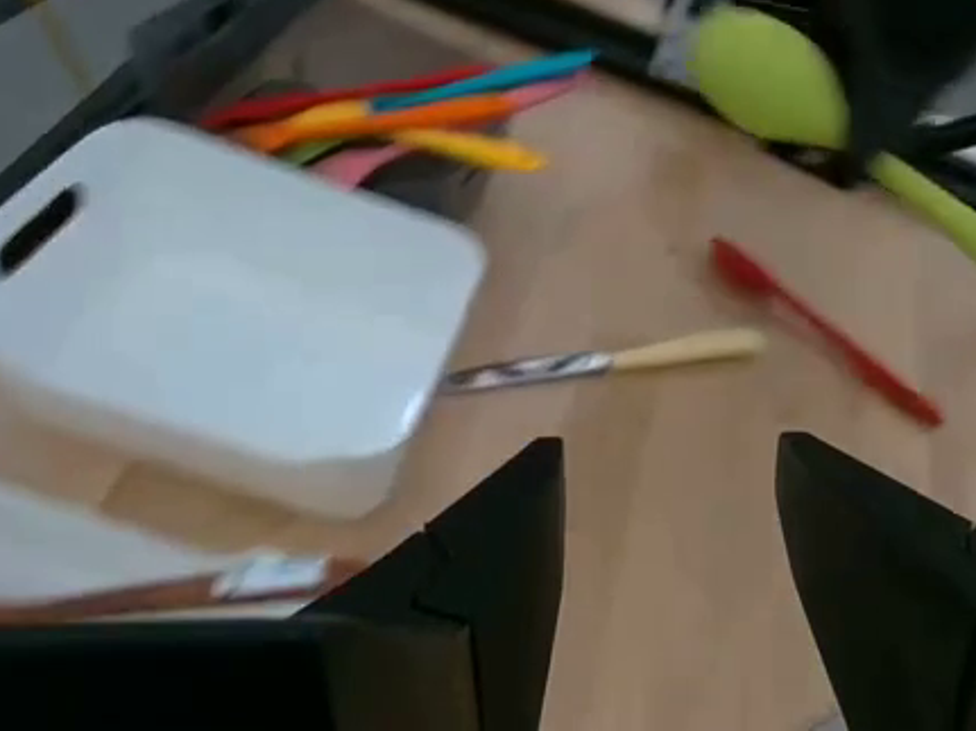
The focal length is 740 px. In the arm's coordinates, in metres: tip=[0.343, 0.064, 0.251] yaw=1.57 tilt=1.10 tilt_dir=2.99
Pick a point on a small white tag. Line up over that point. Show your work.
Small white tag: at (270, 573)
Where the gripper would land: below the picture
Gap right in the picture: about -0.074 m
Gap up in the picture: about 0.041 m
Picture right, in the arm's axes = (cos(yaw), sin(yaw)) = (cos(1.57), sin(1.57)) = (0.001, 1.000)
Picture up, in the arm's axes = (-sin(yaw), cos(yaw)) = (-1.000, 0.001)
Move = gap right * picture right + gap up * picture up = -0.074 * (0.001, 1.000) + 0.041 * (-1.000, 0.001) = (-0.041, -0.074) m
New position = tip + move = (0.343, 0.064) + (-0.041, -0.074) = (0.302, -0.010) m
Length of the move = sqrt((-0.041)^2 + (-0.074)^2) = 0.085 m
Lined up before the move (within 0.02 m)? 0.085 >= 0.02, so no
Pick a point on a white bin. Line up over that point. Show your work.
White bin: at (220, 327)
Where the gripper would land: below the picture
Gap right in the picture: about -0.148 m
Gap up in the picture: about 0.200 m
Picture right, in the arm's axes = (cos(yaw), sin(yaw)) = (cos(1.57), sin(1.57)) = (0.001, 1.000)
Picture up, in the arm's axes = (-sin(yaw), cos(yaw)) = (-1.000, 0.001)
Move = gap right * picture right + gap up * picture up = -0.148 * (0.001, 1.000) + 0.200 * (-1.000, 0.001) = (-0.200, -0.148) m
New position = tip + move = (0.343, 0.064) + (-0.200, -0.148) = (0.143, -0.084) m
Length of the move = sqrt((-0.200)^2 + (-0.148)^2) = 0.249 m
Lined up before the move (within 0.02 m)? 0.249 >= 0.02, so no
